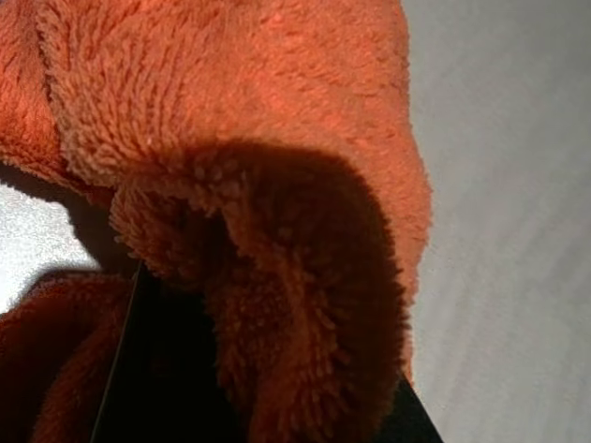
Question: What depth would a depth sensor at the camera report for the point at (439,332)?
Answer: 6.7 inches

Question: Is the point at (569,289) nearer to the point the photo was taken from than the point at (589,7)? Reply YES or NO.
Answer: YES

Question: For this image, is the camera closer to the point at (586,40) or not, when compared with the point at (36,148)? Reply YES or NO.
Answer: NO

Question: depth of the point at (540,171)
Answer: 7.7 inches

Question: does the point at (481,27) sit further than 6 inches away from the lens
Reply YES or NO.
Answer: YES

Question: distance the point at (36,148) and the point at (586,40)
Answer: 7.1 inches

